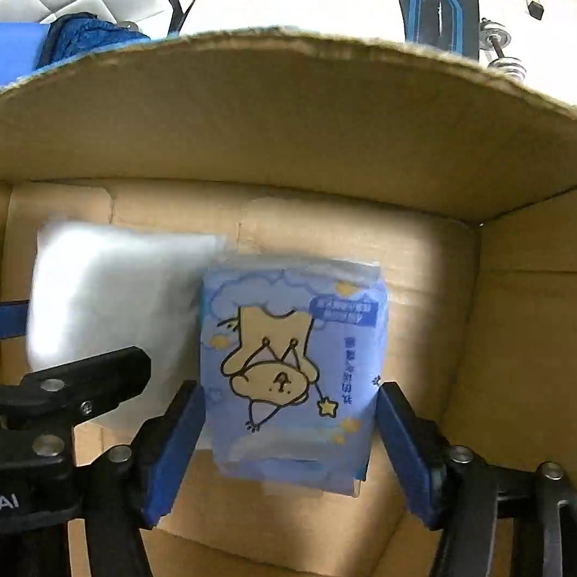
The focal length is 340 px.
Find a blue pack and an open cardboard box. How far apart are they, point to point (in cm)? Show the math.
Blue pack: at (291, 361), depth ≈ 12.1 cm
Open cardboard box: at (557, 312), depth ≈ 7.6 cm
Offset in the image plane ≈ 8.1 cm
Depth offset = 12.1 - 7.6 = 4.5 cm
Distance = √(offset in the image plane² + depth offset²) = √(8.1² + 4.5²) = 9.3 cm
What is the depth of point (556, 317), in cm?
7.7
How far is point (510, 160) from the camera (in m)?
0.07
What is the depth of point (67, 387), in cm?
7.7
